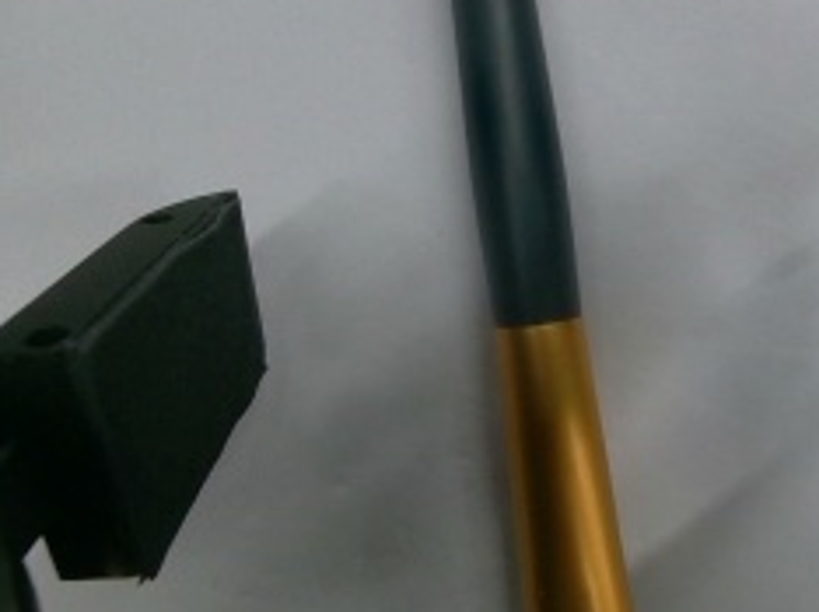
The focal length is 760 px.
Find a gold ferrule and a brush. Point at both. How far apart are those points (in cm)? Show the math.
Gold ferrule: at (565, 473), depth ≈ 10.3 cm
Brush: at (530, 208), depth ≈ 10.6 cm
Offset across the image ≈ 3.7 cm
Depth offset = 10.6 − 10.3 = 0.3 cm
Total distance = √(offset across the image² + depth offset²) = √(3.7² + 0.3²) = 3.7 cm
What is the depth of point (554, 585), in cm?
10.9
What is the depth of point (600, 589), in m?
0.109
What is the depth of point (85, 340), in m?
0.063
